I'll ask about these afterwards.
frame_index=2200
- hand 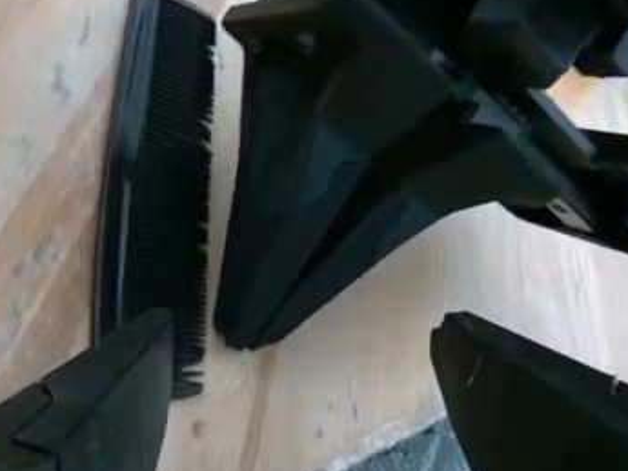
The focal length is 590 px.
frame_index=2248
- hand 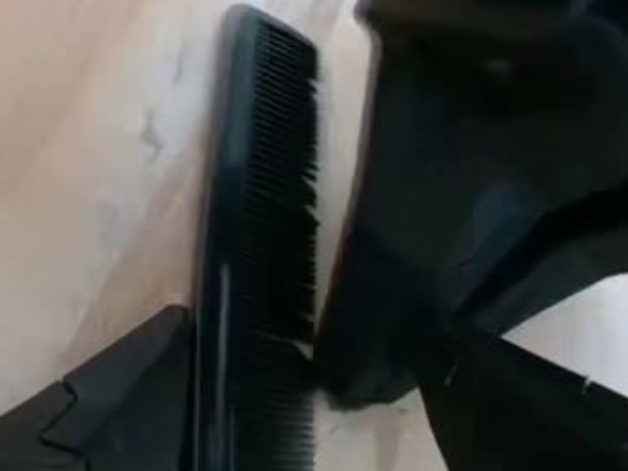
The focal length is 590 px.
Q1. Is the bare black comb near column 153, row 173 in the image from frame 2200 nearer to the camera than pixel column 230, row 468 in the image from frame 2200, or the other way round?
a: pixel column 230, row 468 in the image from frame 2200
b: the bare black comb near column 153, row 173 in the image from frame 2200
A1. a

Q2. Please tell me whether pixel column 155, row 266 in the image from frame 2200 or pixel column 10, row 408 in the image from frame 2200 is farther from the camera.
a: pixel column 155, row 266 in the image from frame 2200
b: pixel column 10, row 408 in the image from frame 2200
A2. a

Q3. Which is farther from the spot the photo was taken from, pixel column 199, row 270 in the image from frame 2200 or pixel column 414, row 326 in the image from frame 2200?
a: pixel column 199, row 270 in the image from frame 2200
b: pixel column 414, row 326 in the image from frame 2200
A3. b

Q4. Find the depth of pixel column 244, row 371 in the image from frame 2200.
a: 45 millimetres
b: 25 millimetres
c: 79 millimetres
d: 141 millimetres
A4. d

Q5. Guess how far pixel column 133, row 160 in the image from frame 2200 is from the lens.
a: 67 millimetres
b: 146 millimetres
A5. b

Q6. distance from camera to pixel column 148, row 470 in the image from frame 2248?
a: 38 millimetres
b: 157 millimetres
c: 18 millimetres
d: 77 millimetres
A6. d

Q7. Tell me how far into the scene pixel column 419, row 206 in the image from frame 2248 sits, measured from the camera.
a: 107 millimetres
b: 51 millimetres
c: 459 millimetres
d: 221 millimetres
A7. a

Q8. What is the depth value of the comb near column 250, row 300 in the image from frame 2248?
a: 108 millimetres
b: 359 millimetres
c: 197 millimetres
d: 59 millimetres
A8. a

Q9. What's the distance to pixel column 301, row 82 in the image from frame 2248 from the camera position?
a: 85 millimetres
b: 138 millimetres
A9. b

